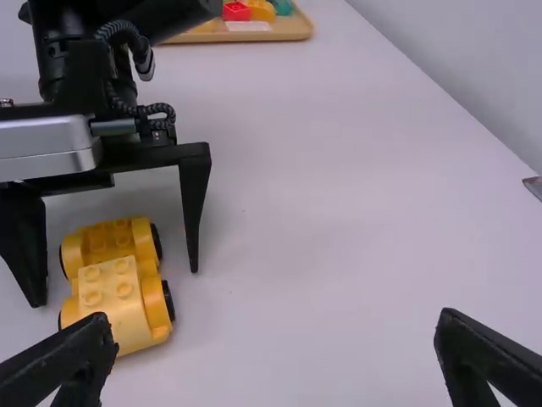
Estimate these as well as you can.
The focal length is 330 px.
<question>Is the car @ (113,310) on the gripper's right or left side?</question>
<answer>left</answer>
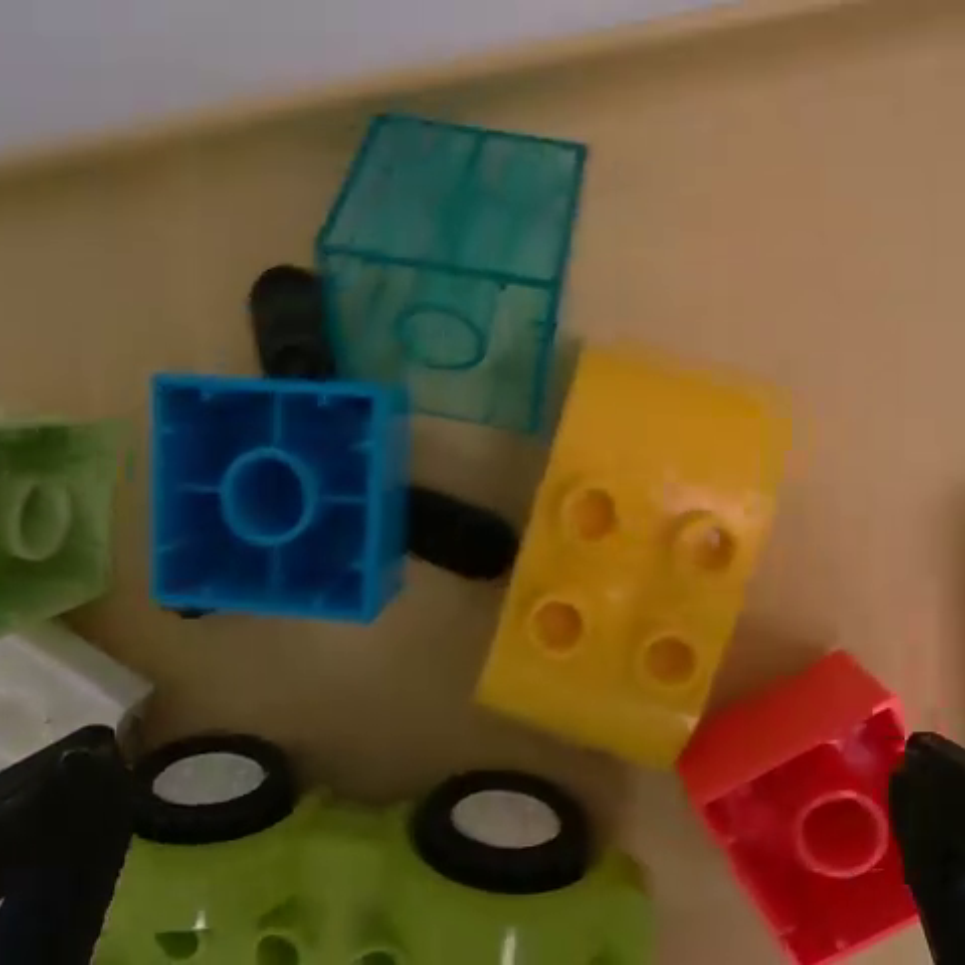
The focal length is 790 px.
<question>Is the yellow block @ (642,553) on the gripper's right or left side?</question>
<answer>right</answer>
